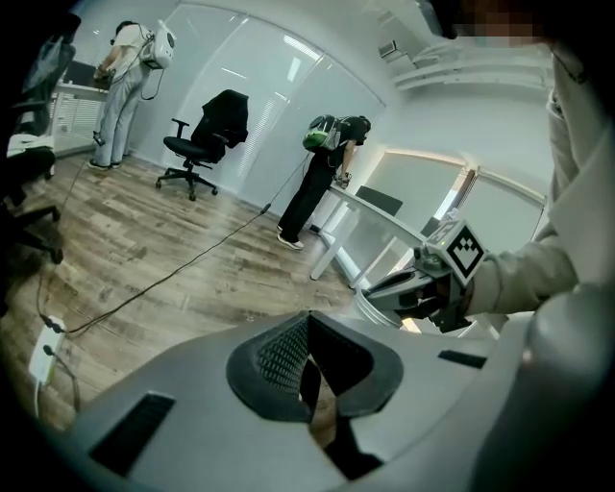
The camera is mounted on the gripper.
Where in the image do you see a person, and how far from the camera (in feet)?
=> (322, 178), 4 feet
Looking at this photo, would you say the spot at (417, 254) is nearer to the camera than the spot at (315, 271)? Return a boolean.
=> True
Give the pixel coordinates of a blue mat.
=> Not in view.
Camera distance of the spot at (219, 161)? (Unit: feet) Round it.
=> 5
